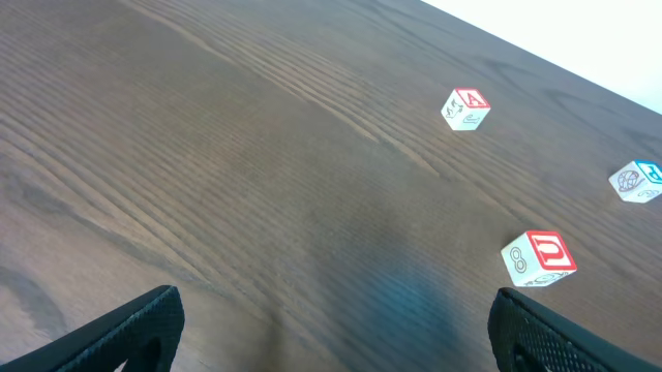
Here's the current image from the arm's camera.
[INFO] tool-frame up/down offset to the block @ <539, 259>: 7 cm down
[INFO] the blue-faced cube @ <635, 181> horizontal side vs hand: Right
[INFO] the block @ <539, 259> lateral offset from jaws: 14 cm to the right
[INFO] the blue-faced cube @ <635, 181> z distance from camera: 33 cm
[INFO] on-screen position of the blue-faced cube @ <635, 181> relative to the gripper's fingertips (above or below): Above
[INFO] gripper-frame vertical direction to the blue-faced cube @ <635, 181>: Down
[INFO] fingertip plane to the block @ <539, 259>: 11 cm
